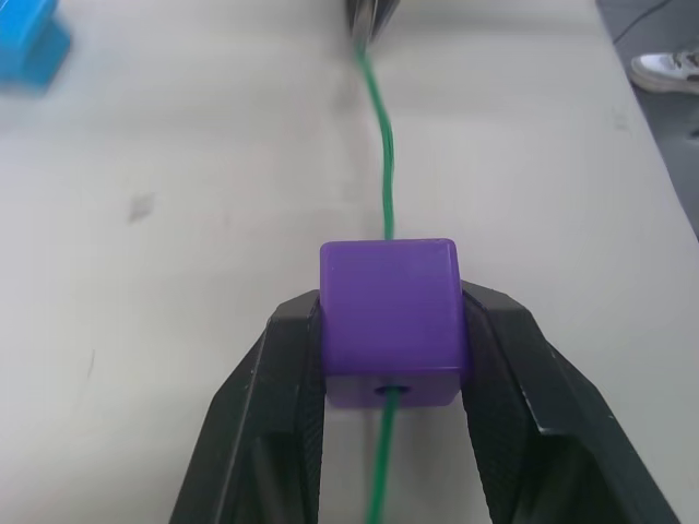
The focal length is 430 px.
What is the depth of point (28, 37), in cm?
13.3
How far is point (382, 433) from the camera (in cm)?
9.4
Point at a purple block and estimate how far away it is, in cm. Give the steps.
Location: (391, 302)
Opposite edges: (391, 241), (395, 384)
Apparent size = √((395 - 391)² + (384 - 241)²) = 143 px
Actual size ≈ 2.8 cm
Distance from the camera = focal length × actual size / apparent size = 430 × 2.8 / 143 = 8.4 cm
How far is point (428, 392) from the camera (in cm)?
8.7
